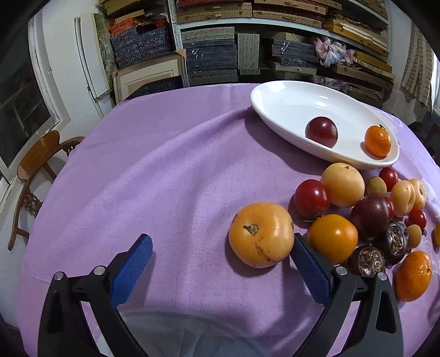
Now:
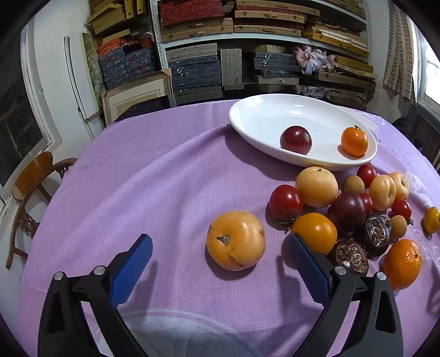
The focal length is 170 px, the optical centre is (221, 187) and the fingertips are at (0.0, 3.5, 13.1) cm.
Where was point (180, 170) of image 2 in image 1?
[195, 152]
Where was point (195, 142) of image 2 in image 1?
[214, 124]
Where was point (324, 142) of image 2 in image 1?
[348, 137]
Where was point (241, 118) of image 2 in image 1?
[263, 102]
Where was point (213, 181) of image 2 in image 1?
[232, 167]
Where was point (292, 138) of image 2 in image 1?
[319, 130]
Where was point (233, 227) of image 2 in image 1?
[262, 216]
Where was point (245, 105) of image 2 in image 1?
[267, 90]
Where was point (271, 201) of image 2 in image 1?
[295, 195]
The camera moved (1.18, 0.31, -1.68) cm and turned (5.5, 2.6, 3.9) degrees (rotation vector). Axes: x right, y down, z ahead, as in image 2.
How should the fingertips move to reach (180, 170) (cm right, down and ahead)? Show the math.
Match in image 1: (195, 152)
Lens distortion: small
Corrected for the turn = (195, 152) rotated by (-5.5, -2.6, -3.9) degrees = (186, 171)
Shift in x = 186 - 180 = 6 px, too small to triangulate
Depth by eye ~ 20.9 cm
Right of the camera = (x - centre x) * depth / focal length = (180 - 221) * 20.9 / 170 = -5.0 cm
Down from the camera = (y - centre y) * depth / focal length = (170 - 187) * 20.9 / 170 = -2.1 cm
From the fingertips = (right, down, depth) - fingertips = (-5.0, -2.1, 20.9) - (0.0, 3.5, 13.1) = (-5.0, -5.6, 7.8) cm
Would the fingertips close on that exact spot? no
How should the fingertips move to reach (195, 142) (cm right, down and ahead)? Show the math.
Match in image 1: (214, 124)
Lens distortion: small
Corrected for the turn = (214, 124) rotated by (-5.5, -2.6, -3.9) degrees = (203, 143)
Shift in x = 203 - 195 = 8 px, too small to triangulate
Depth by eye ~ 22.8 cm
Right of the camera ~ -3.5 cm
Down from the camera ~ -6.2 cm
From the fingertips = (right, down, depth) - fingertips = (-3.5, -6.2, 22.8) - (0.0, 3.5, 13.1) = (-3.5, -9.7, 9.7) cm
Would the fingertips close on that exact spot? no
